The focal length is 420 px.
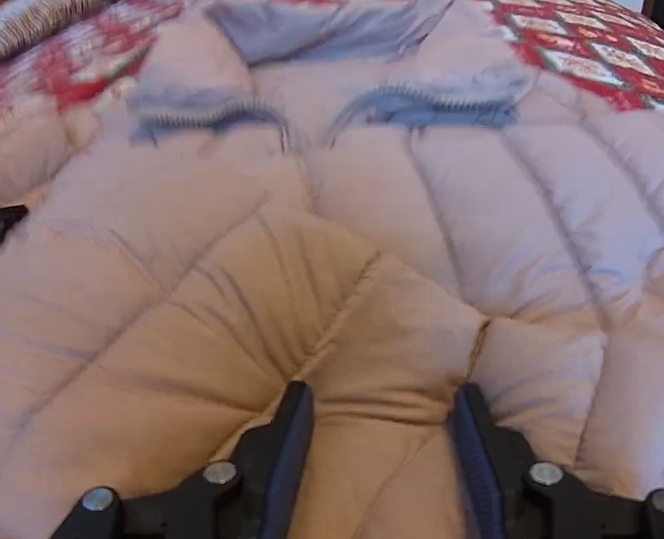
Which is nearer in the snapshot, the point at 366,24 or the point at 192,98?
the point at 192,98

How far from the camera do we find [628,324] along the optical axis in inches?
4.22

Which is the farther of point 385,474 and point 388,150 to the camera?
point 388,150

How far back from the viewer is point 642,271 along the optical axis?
121mm

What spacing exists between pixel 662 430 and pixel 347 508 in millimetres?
77

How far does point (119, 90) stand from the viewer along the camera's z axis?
0.387 metres

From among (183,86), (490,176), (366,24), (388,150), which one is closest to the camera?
(490,176)

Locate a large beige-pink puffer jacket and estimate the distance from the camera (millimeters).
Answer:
(460, 231), 139 millimeters

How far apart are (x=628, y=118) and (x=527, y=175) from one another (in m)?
0.081

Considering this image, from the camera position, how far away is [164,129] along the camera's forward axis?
0.235 m

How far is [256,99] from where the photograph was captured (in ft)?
0.777

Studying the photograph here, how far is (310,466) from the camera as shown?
3.56 inches

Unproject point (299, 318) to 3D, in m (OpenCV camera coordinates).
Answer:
(-0.009, 0.013, 0.117)

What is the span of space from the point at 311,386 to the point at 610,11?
951 millimetres

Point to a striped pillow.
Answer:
(49,2)

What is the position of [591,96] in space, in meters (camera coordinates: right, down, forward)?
(0.172, -0.121, 0.229)

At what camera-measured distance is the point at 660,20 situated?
2.287 meters

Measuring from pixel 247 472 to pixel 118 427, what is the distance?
4.0 cm

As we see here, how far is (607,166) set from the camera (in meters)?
0.151
